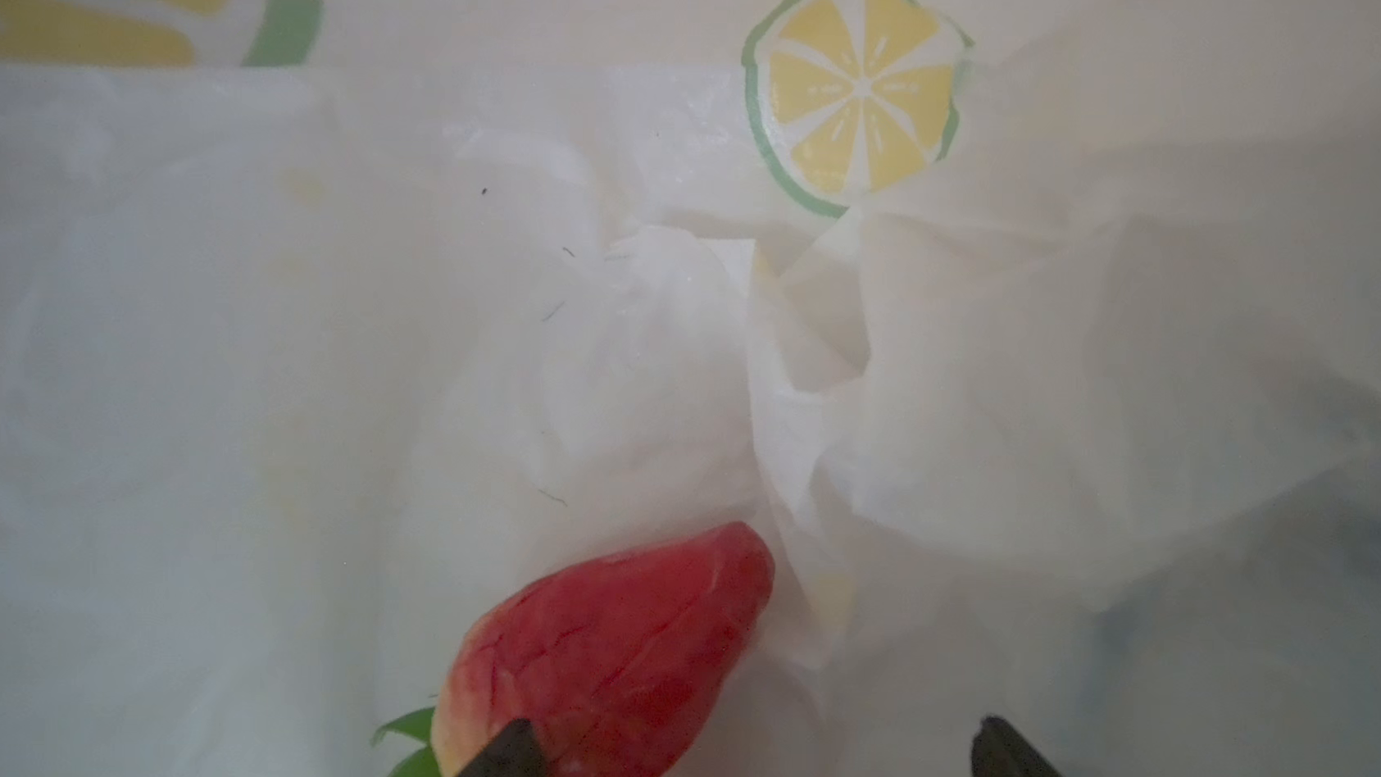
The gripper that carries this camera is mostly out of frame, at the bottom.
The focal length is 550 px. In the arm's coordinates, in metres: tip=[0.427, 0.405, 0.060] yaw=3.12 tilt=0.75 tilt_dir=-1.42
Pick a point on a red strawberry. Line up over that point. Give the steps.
Red strawberry: pixel (626, 665)
Spot straight below the gripper: (778, 705)
Gap right in the picture ~ -0.025 m
Gap up in the picture ~ 0.012 m
Picture right, in the arm's axes = (cos(yaw), sin(yaw)) = (cos(3.12), sin(3.12)) = (-1.000, 0.022)
Picture up, in the arm's axes = (-sin(yaw), cos(yaw)) = (-0.022, -1.000)
Move = gap right * picture right + gap up * picture up = -0.025 * (-1.000, 0.022) + 0.012 * (-0.022, -1.000) = (0.025, -0.013) m
Goal = tip + move = (0.427, 0.405) + (0.025, -0.013) = (0.452, 0.392) m
Distance to move = sqrt(0.025**2 + (-0.013)**2) = 0.028 m
Lined up already (within 0.02 m)? 0.028 >= 0.02, so no
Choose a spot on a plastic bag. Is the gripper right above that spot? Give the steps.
Plastic bag: pixel (294, 341)
Spot straight below the gripper: (778, 705)
Gap right in the picture ~ -0.166 m
Gap up in the picture ~ 0.104 m
Picture right, in the arm's axes = (cos(yaw), sin(yaw)) = (cos(3.12), sin(3.12)) = (-1.000, 0.022)
Picture up, in the arm's axes = (-sin(yaw), cos(yaw)) = (-0.022, -1.000)
Move = gap right * picture right + gap up * picture up = -0.166 * (-1.000, 0.022) + 0.104 * (-0.022, -1.000) = (0.164, -0.108) m
Goal = tip + move = (0.427, 0.405) + (0.164, -0.108) = (0.591, 0.297) m
Distance to move = sqrt(0.164**2 + (-0.108)**2) = 0.196 m
Lined up (within 0.02 m)? 0.196 >= 0.02, so no
